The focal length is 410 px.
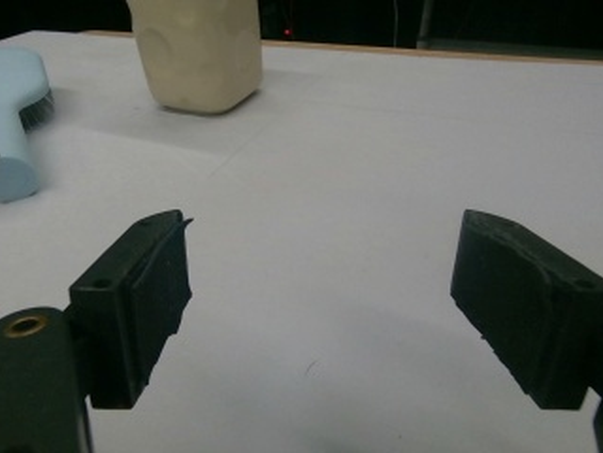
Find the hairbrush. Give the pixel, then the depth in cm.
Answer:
(0, 114), 27.5 cm

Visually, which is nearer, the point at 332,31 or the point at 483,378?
the point at 483,378

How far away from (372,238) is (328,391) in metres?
0.084

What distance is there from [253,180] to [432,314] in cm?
13.4

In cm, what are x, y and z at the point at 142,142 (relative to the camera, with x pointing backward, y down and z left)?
(-29.9, -6.2, 11.8)

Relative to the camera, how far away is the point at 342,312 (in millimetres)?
166

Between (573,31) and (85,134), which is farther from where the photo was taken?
(573,31)

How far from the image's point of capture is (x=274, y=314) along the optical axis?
167mm

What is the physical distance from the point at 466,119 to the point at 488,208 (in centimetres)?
11.4

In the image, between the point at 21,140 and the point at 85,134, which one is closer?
the point at 21,140

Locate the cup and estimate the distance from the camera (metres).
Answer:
[196, 51], 0.293 metres

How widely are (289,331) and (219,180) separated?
0.123 m

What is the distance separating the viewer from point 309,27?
59.52 inches

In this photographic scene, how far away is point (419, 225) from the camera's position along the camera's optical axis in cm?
20.9

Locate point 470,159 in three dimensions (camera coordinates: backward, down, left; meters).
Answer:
(-0.260, -0.042, -0.105)

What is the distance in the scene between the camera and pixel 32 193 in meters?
0.246

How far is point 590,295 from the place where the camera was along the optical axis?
2.66 inches

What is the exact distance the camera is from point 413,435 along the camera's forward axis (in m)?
0.127

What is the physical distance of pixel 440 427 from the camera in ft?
0.422
